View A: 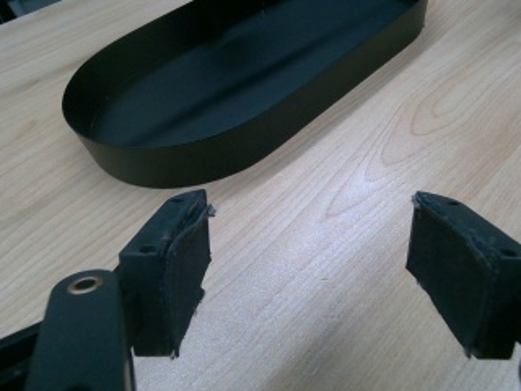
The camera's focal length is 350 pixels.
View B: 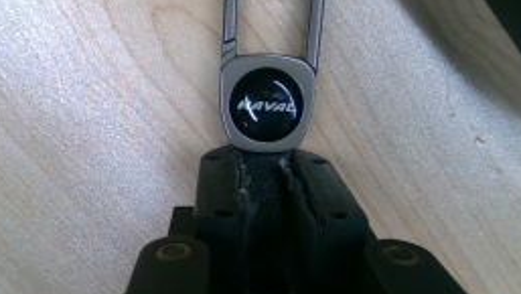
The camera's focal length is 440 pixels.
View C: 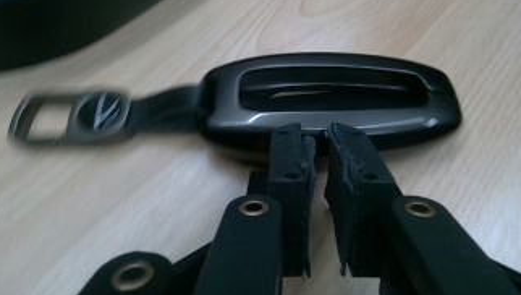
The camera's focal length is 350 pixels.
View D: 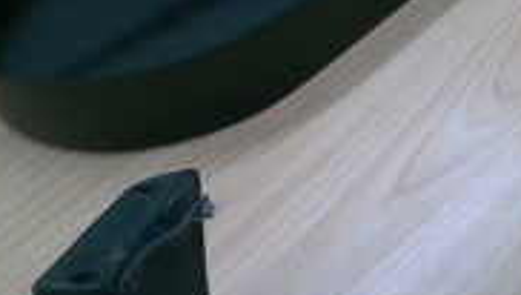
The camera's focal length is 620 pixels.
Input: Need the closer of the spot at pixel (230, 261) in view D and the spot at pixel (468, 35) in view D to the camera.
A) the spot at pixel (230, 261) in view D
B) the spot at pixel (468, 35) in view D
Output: A
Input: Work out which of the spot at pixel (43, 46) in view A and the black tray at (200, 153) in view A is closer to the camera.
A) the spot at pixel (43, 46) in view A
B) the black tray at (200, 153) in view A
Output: B
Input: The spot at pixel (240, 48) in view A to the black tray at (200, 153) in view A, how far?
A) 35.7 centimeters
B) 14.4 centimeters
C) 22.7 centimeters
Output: B
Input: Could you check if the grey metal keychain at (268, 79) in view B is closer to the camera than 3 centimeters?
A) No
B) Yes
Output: A
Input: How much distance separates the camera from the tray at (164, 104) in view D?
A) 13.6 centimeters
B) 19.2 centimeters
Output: B
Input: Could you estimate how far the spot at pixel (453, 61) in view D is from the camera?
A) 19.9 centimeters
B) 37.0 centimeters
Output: A
